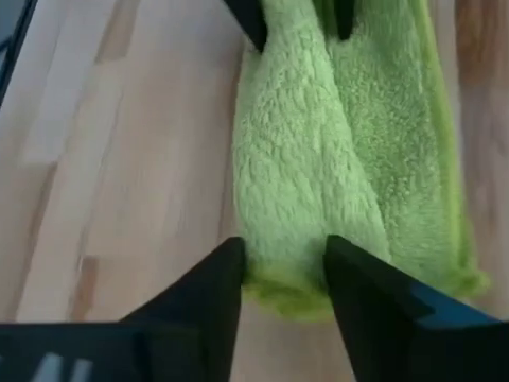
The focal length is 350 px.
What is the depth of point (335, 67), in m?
0.131
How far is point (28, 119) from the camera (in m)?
0.247
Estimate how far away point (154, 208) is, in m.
0.170
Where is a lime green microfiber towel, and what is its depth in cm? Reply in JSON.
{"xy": [347, 168], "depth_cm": 10.8}
